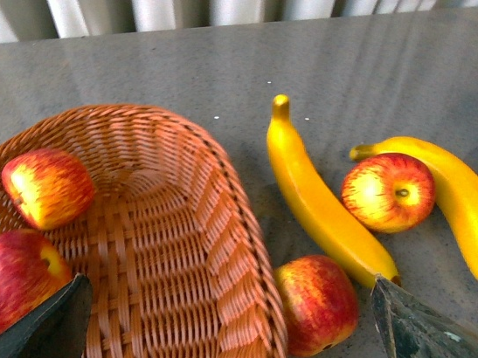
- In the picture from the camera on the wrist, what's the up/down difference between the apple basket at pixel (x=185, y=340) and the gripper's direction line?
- 144 millimetres down
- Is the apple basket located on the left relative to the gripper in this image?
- yep
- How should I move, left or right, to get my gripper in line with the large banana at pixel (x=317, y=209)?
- right
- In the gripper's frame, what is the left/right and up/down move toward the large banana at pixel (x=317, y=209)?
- 99 millimetres right and 83 millimetres down
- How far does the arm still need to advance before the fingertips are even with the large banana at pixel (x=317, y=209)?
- 195 millimetres
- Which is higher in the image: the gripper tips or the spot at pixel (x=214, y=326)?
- the gripper tips
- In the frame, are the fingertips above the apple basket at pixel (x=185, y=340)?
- yep
